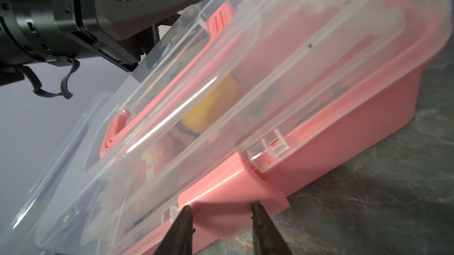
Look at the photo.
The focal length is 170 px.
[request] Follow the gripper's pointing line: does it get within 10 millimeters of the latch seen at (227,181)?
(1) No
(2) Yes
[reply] 1
